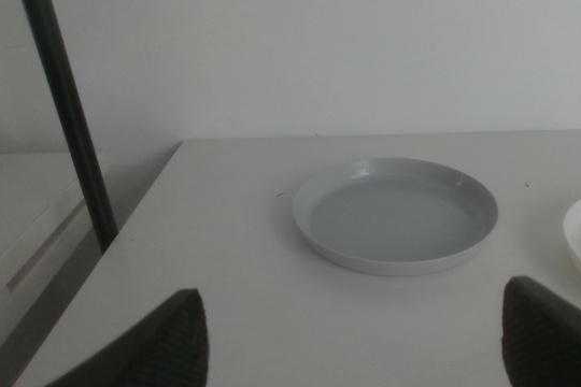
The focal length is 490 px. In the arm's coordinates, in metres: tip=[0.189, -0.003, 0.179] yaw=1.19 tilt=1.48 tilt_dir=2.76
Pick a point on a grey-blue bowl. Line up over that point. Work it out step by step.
Grey-blue bowl: at (394, 215)
Spot straight below the gripper: below the image
Offset right in the image ≈ 0.047 m
Offset up in the image ≈ 0.317 m
Image right, in the arm's axes = (cos(yaw), sin(yaw)) = (cos(1.19), sin(1.19)) = (0.372, 0.928)
Image up, in the arm's axes = (-sin(yaw), cos(yaw)) = (-0.928, 0.372)
Move = offset right × image right + offset up × image up = 0.047 × (0.372, 0.928) + 0.317 × (-0.928, 0.372) = (-0.277, 0.162) m
Target = tip + move = (0.189, -0.003) + (-0.277, 0.162) = (-0.088, 0.159) m
Distance to move = √((-0.277)² + 0.162²) = 0.321 m
Lined up before the move (within 0.02 m)? 0.321 ≥ 0.02, so no
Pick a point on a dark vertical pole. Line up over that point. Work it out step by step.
Dark vertical pole: at (74, 124)
Spot straight below the gripper: below the image
Offset right in the image ≈ -0.222 m
Offset up in the image ≈ 0.294 m
Image right, in the arm's axes = (cos(yaw), sin(yaw)) = (cos(1.19), sin(1.19)) = (0.372, 0.928)
Image up, in the arm's axes = (-sin(yaw), cos(yaw)) = (-0.928, 0.372)
Move = offset right × image right + offset up × image up = -0.222 × (0.372, 0.928) + 0.294 × (-0.928, 0.372) = (-0.355, -0.097) m
Target = tip + move = (0.189, -0.003) + (-0.355, -0.097) = (-0.166, -0.100) m
Distance to move = √((-0.355)² + (-0.097)²) = 0.368 m
Lined up before the move (within 0.02 m)? 0.368 ≥ 0.02, so no
